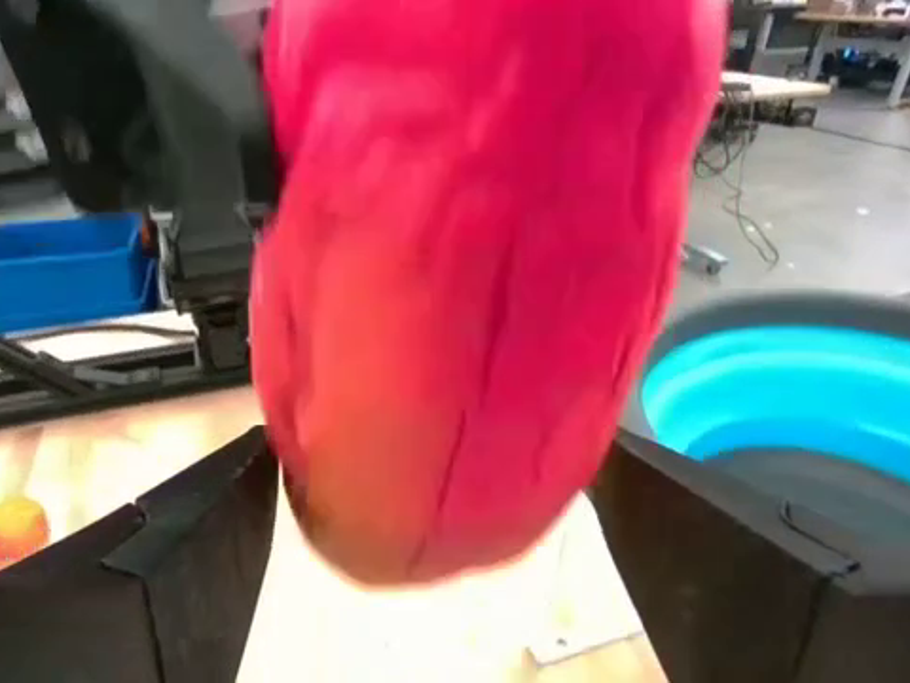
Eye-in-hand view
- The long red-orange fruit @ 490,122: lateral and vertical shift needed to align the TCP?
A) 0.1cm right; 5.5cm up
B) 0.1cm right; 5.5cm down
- A
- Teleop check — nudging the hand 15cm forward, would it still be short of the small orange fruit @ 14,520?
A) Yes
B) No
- A
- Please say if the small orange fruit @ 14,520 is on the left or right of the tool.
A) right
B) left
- B
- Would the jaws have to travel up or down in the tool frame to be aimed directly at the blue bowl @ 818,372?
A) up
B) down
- B
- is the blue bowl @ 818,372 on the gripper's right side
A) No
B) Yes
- B
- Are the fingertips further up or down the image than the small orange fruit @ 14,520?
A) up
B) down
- A
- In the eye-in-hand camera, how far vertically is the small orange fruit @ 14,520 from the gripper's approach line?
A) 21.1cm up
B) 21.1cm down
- B
